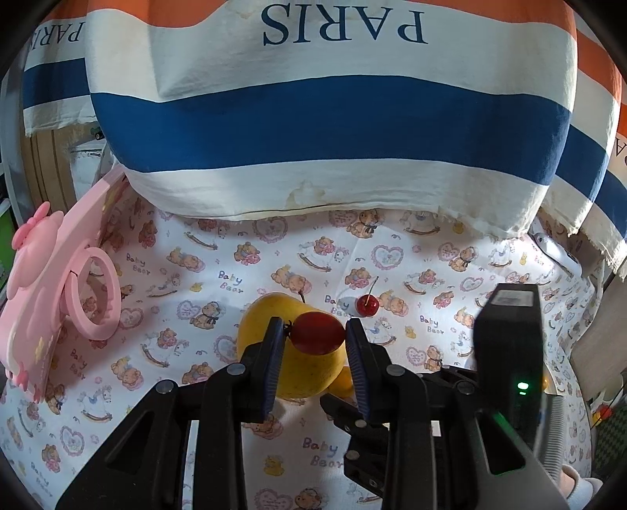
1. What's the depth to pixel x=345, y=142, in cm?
15.3cm
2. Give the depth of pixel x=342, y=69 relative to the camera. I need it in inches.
5.0in
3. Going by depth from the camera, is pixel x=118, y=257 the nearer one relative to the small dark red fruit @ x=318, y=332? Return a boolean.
False
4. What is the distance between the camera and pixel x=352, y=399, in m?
0.196m
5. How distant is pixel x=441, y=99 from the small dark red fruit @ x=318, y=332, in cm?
17.7cm
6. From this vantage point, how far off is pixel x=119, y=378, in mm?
153mm
